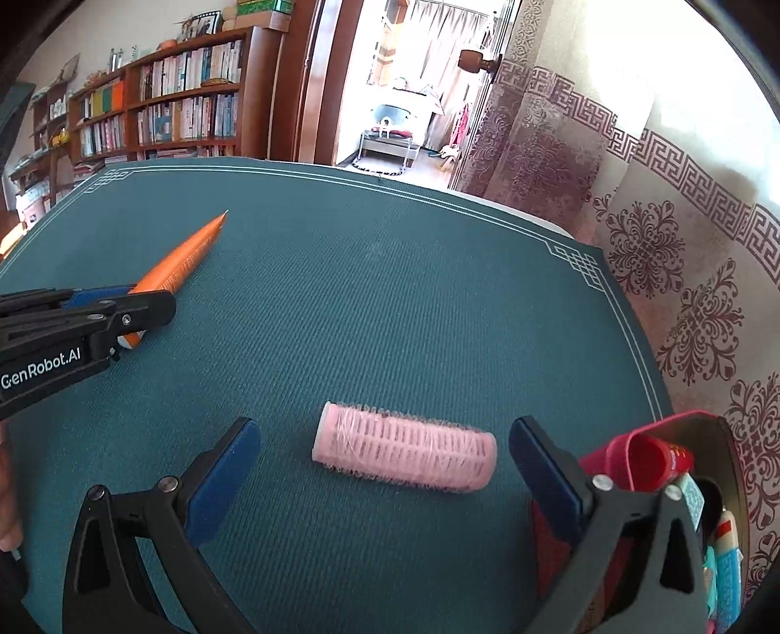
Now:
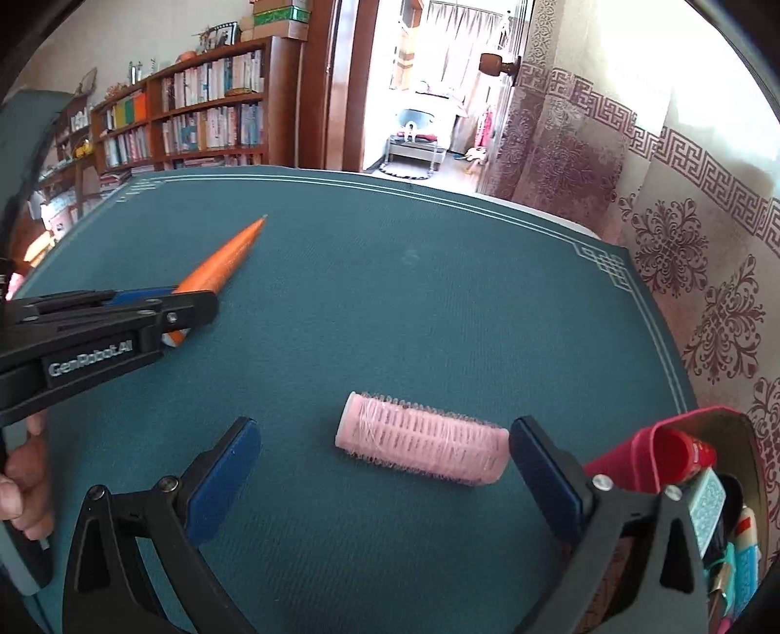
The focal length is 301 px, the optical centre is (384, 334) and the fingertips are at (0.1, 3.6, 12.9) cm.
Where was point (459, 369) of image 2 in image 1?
[435, 371]
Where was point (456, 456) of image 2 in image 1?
[441, 464]
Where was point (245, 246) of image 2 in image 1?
[206, 242]
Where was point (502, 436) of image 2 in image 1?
[487, 440]
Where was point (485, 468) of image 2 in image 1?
[472, 475]
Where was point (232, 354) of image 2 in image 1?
[192, 356]
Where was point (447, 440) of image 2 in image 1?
[431, 448]
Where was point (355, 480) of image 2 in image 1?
[335, 492]
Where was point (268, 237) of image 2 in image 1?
[231, 232]
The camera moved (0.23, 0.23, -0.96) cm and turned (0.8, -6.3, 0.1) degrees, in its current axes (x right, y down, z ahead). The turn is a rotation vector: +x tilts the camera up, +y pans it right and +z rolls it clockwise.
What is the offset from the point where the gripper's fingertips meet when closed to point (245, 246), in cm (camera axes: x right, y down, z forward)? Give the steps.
Same point in image 1: (206, 242)
Lens distortion: too large to triangulate
Depth by eye ~ 17.5 cm
Right of the camera ~ -9.0 cm
Down from the camera ~ -5.7 cm
Offset = (right, down, depth) - fingertips = (-9.0, -5.7, 17.5) - (0.1, 3.6, 12.9) = (-9.1, -9.3, 4.6) cm
Between the fingers? no
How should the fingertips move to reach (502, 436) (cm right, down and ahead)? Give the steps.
Same point in image 1: (487, 440)
Lens distortion: too large to triangulate
Depth by eye ~ 11.5 cm
Right of the camera ~ 5.0 cm
Down from the camera ~ 4.3 cm
Offset = (right, down, depth) - fingertips = (5.0, 4.3, 11.5) - (0.1, 3.6, 12.9) = (4.9, 0.7, -1.4) cm
Between the fingers? maybe
